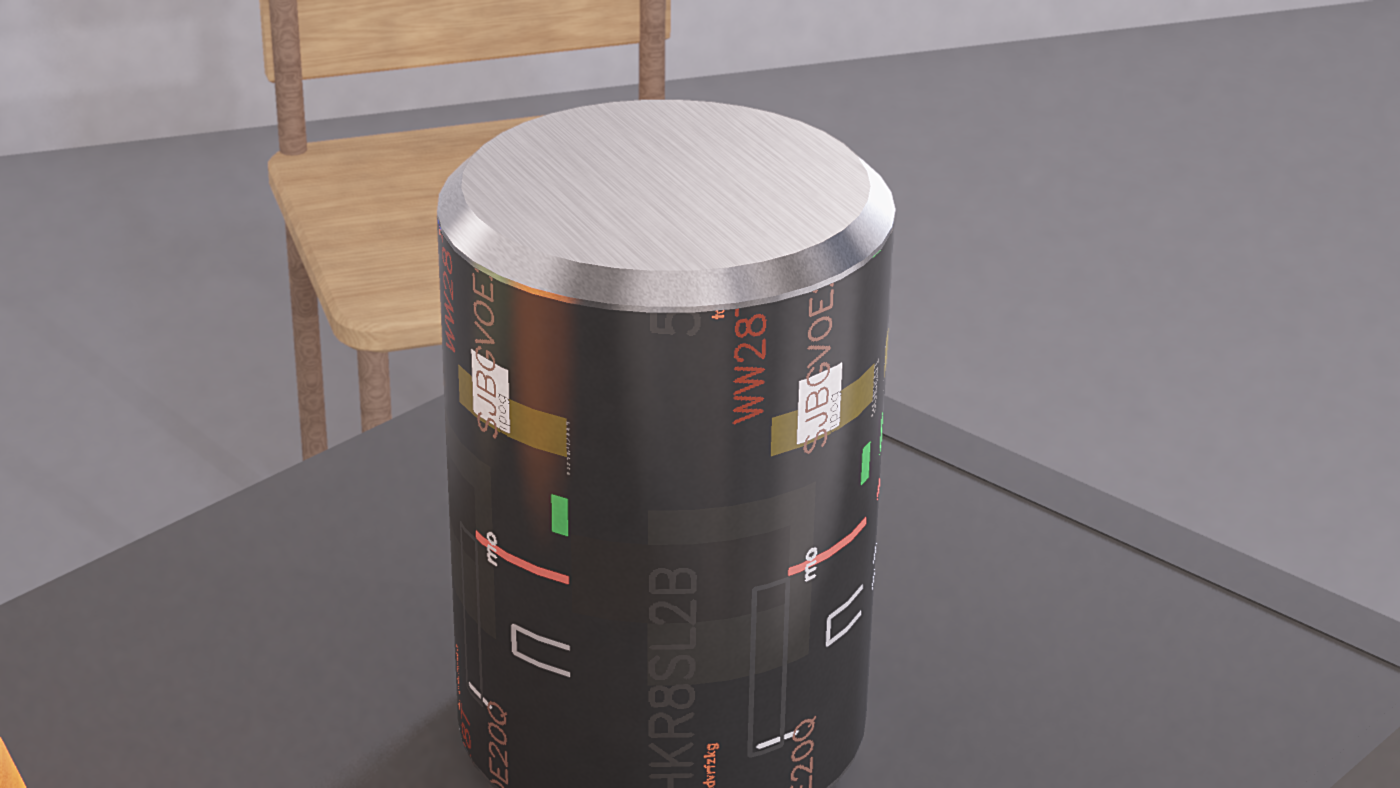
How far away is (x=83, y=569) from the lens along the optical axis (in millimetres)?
504

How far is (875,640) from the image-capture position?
0.486 meters

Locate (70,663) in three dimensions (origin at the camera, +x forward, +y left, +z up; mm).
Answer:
(476, 119, -51)

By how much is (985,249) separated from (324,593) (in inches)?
116.76

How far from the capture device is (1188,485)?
2.888 m

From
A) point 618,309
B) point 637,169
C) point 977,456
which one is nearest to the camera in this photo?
point 618,309

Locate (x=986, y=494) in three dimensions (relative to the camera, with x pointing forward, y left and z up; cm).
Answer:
(53.3, -6.1, -2.1)

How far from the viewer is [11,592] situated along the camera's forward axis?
8.748 ft

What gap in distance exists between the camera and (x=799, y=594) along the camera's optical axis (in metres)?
0.410

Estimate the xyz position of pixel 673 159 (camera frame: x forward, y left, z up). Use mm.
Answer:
(413, 4, 38)

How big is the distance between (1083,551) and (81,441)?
2.555 meters

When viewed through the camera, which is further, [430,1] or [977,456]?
[430,1]

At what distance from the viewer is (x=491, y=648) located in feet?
1.388

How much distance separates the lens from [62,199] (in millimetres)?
3516

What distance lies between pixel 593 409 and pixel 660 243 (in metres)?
0.027

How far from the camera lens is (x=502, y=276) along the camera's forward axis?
384mm

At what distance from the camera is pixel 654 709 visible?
1.354 ft

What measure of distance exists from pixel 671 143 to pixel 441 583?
0.405 feet

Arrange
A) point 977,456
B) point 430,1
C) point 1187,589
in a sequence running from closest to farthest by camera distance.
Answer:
point 1187,589 < point 977,456 < point 430,1

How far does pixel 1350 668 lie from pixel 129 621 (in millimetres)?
235

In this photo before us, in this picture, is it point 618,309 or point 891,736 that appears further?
point 891,736

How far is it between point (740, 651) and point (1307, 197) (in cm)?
329.7

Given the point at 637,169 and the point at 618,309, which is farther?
the point at 637,169
